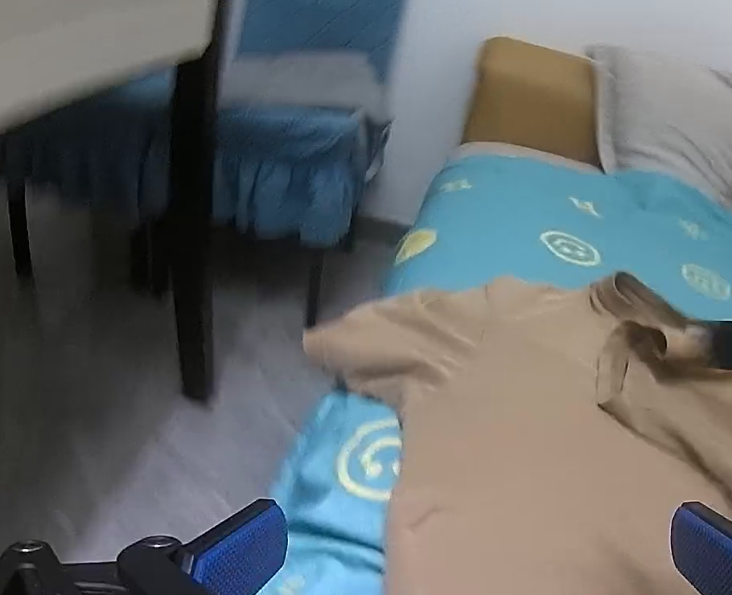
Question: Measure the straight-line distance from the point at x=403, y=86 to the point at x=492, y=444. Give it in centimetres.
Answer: 117.0

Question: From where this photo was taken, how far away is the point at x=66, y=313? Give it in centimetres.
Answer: 119.0

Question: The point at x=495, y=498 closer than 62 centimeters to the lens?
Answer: Yep.

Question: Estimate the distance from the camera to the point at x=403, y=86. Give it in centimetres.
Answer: 141.3

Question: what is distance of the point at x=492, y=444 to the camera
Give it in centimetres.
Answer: 42.4

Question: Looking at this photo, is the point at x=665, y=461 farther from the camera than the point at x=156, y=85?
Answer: Nope.

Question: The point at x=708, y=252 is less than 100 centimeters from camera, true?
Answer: Yep.

